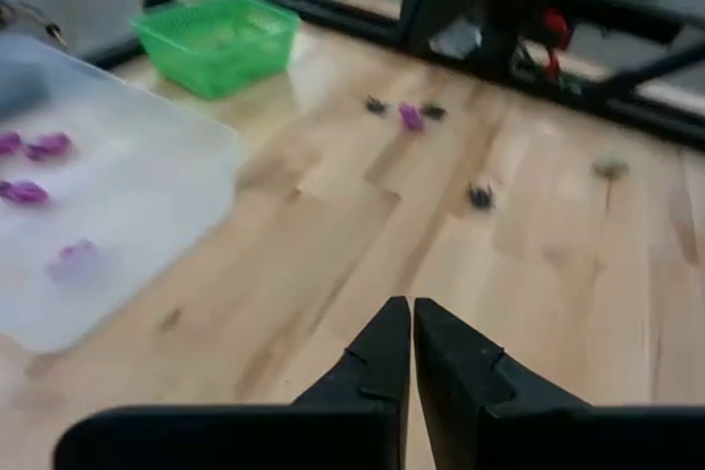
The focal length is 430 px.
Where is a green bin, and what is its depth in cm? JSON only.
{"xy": [213, 27], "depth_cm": 51.9}
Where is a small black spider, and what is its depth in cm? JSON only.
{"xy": [479, 193], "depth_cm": 40.3}
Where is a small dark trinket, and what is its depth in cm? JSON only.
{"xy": [432, 111], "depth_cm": 49.7}
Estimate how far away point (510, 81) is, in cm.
56.0
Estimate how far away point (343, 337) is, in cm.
28.5
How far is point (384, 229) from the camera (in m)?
0.359
